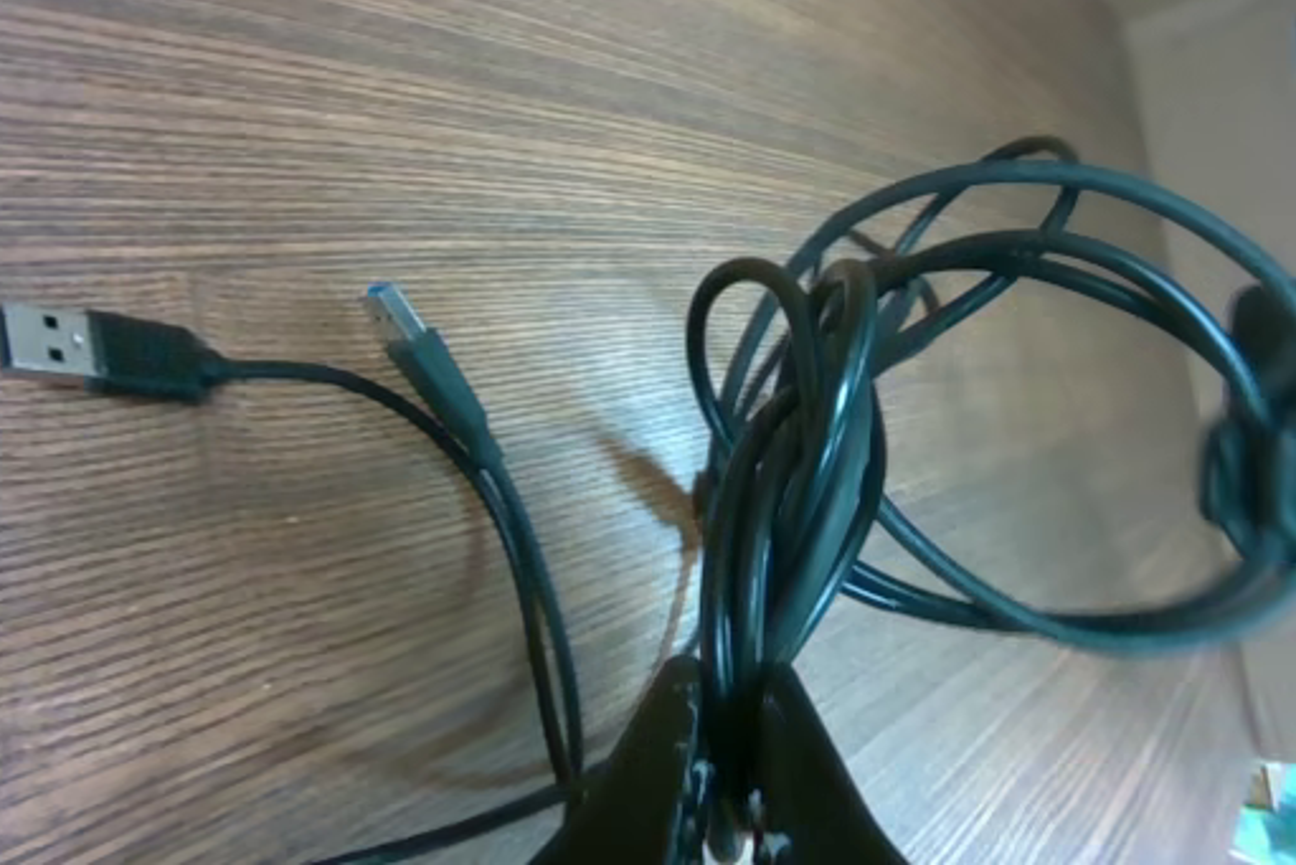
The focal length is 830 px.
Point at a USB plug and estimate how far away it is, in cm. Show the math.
Pixel: (110, 353)
Endpoints: (99, 390), (107, 312)
Size in the image = sqrt((107 - 99)^2 + (390 - 312)^2) = 78 px
Physical size: about 1.4 cm
Distance from the camera = focal length * physical size / size in the image = 830 * 1.4 / 78 = 14.9 cm
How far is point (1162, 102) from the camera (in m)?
0.833
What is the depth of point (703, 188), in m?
0.286
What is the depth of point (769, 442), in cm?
11.0
